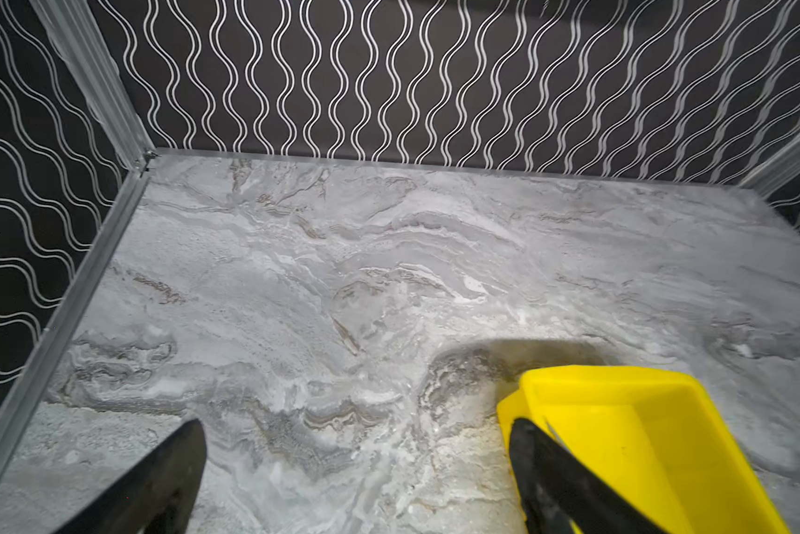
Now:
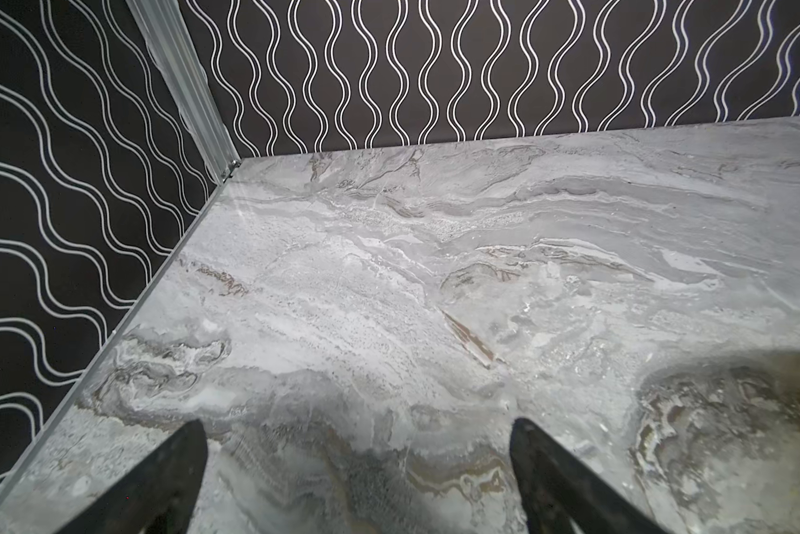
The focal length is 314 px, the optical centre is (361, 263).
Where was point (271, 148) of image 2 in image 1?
[189, 142]
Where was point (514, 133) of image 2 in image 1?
[401, 159]
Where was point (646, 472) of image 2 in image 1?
[422, 406]
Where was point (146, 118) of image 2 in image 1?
[55, 116]
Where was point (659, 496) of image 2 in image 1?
[425, 417]
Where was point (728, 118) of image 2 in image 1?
[532, 169]
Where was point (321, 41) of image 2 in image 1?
[242, 61]
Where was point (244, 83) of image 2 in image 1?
[160, 82]
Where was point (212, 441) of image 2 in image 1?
[173, 416]
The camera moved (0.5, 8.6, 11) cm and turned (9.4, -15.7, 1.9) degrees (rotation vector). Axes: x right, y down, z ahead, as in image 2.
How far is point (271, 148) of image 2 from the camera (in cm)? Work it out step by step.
Match in image 1: (189, 142)
Lens distortion: small, but non-square pixels can throw off triangulation
Depth: about 51.9 cm
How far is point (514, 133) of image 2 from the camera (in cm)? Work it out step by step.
Match in image 1: (401, 159)
Lens distortion: small, but non-square pixels can throw off triangulation
Depth: about 45.7 cm
